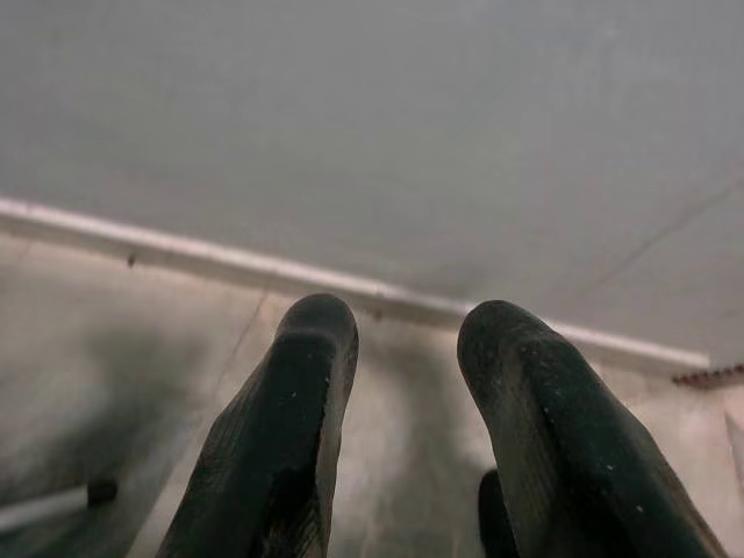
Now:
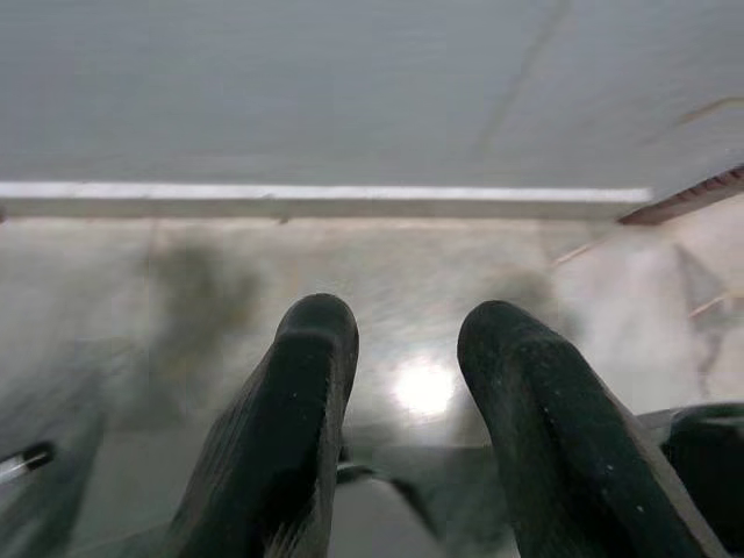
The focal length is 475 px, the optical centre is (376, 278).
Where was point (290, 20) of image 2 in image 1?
[505, 166]
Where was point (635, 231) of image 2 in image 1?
[686, 392]
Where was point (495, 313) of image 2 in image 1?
on the gripper
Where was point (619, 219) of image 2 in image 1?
[674, 378]
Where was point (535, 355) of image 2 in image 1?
on the gripper
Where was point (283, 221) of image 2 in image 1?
[377, 317]
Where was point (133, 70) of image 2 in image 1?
[358, 174]
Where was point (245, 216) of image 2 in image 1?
hidden
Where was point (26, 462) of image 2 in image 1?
[89, 494]
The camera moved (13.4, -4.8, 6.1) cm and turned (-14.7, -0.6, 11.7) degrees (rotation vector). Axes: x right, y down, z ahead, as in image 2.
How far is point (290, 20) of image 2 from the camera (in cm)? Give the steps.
In image 1: (505, 166)
Lens distortion: small
Without the rotation = (505, 166) rotated by (14.7, 0.6, -11.7) degrees = (483, -2)
Disparity in x = 483 - 290 = 193 px
Pixels from centre = 483 - 376 = 107 px
Depth = (focal length * move right - pixels from centre * move ahead) / disparity = (475 * 13.4 - 107 * 6.1) / 193 = (6365 - 652.7) / 193 = 5712.3 / 193 = 29.6 cm
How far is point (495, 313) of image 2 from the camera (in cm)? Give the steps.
In image 1: it moves with the camera, so can't triangulate
Depth: about 9.4 cm
